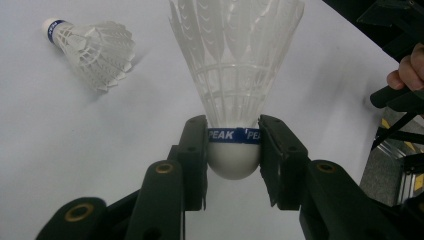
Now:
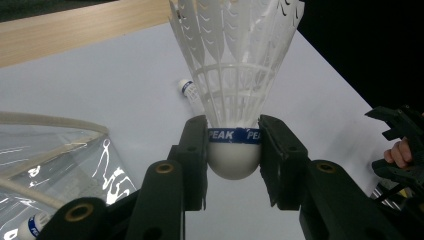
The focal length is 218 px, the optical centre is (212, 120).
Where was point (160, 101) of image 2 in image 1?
[16, 64]
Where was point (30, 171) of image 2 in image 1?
out of view
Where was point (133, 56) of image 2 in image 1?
out of view
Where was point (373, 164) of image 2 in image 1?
[372, 98]
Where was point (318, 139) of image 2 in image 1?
[294, 78]
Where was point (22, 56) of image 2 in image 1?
out of view
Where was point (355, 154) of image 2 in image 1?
[346, 89]
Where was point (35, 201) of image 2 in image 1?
out of view
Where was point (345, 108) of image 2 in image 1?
[323, 31]
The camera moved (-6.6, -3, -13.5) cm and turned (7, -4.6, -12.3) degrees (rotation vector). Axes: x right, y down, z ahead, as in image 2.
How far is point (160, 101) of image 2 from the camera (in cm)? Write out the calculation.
In image 1: (16, 64)
Lens distortion: small
Without the rotation = (16, 64) rotated by (-7, 4.6, 12.3) degrees = (63, 59)
Parallax in x = 63 - 160 = -97 px
Pixels from centre = 63 - 212 = -149 px
Depth = (focal length · move right - pixels from centre · move ahead) / parallax = (218 · (-6.6) - (-149) · (-13.5)) / (-97) = (-1438.8 - 2011.5) / (-97) = -3450.3 / (-97) = 35.6 cm
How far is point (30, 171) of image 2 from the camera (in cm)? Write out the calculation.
In image 1: out of view, so can't triangulate
Depth ≈ 25.6 cm
